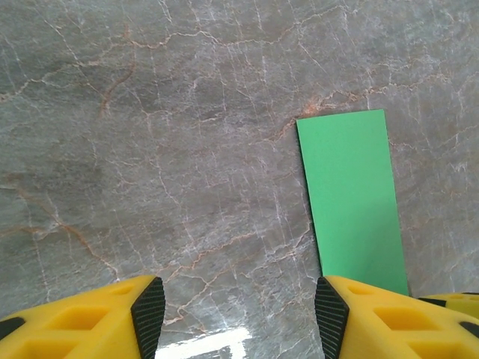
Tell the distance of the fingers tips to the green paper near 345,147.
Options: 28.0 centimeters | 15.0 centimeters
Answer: 15.0 centimeters
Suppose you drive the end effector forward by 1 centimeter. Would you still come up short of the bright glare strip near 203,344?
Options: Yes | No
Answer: Yes
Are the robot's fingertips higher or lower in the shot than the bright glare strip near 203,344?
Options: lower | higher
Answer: higher
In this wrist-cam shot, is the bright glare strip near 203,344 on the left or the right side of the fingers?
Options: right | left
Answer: left
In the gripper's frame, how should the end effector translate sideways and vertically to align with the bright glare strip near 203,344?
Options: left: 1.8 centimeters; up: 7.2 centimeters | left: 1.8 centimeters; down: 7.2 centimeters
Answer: left: 1.8 centimeters; down: 7.2 centimeters
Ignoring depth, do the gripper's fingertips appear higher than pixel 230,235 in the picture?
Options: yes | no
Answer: no
